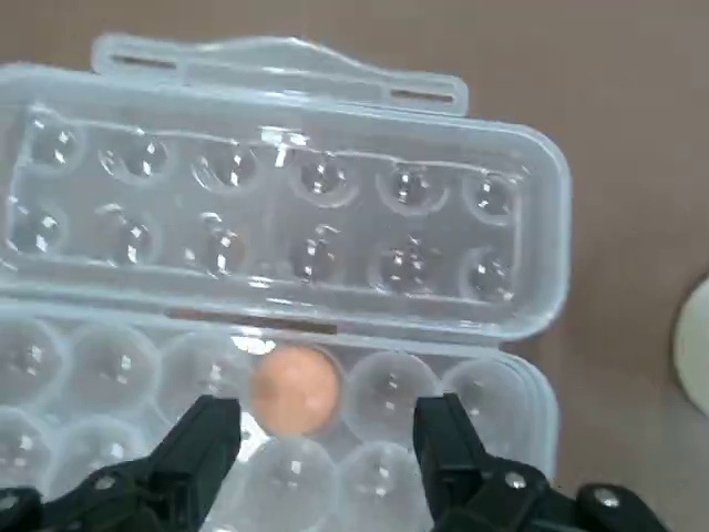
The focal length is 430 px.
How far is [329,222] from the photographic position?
0.226 metres

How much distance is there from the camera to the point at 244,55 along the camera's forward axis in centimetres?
21.5

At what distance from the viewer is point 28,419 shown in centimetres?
21.4

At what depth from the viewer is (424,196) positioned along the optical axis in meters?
0.230

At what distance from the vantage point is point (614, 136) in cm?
24.1

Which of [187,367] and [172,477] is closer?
[172,477]

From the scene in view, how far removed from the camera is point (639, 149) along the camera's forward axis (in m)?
0.242

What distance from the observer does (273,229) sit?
224 mm

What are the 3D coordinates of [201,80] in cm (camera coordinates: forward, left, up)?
(21.4, 7.9, 9.6)

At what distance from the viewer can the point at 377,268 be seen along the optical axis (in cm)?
22.5

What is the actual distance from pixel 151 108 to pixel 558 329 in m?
0.252

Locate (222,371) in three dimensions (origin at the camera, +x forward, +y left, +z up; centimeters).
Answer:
(21.9, 7.0, -5.2)

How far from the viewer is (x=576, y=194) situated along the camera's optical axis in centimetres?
24.1

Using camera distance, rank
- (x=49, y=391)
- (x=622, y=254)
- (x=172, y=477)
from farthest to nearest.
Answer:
(x=622, y=254)
(x=49, y=391)
(x=172, y=477)

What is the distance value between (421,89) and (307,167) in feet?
0.234

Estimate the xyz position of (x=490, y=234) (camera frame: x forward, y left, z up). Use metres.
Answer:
(0.230, -0.071, 0.019)

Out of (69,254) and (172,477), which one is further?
(69,254)

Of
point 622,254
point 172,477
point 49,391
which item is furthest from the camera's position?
point 622,254

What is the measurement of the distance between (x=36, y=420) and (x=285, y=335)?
0.442 feet

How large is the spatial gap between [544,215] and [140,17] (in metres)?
0.236

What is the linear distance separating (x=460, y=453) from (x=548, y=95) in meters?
0.213

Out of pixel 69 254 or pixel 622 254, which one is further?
pixel 622 254

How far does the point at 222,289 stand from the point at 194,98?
0.098 meters
